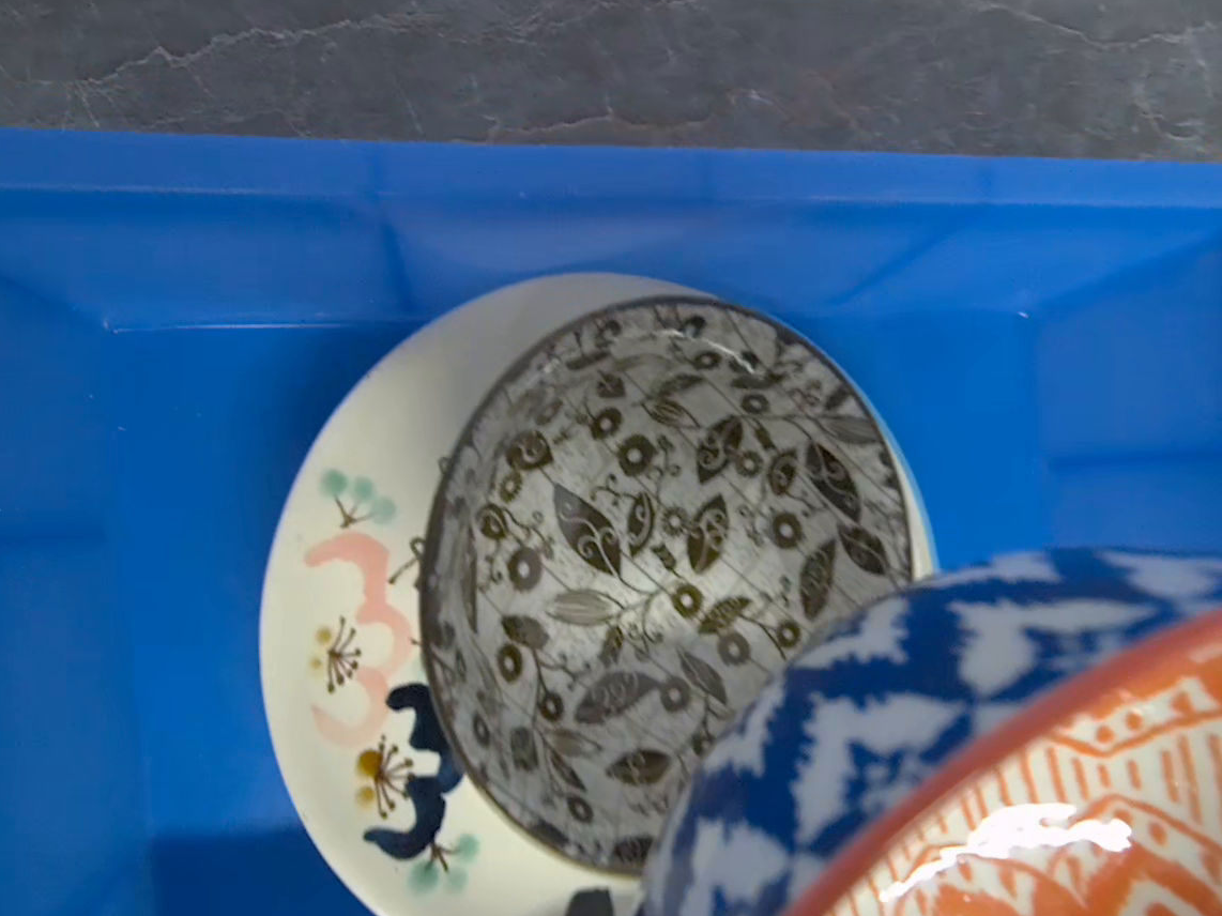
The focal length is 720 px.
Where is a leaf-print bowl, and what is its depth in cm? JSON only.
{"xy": [667, 518], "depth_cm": 20.4}
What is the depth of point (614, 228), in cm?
17.9
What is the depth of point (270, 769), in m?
0.237
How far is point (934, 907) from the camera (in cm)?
12.5
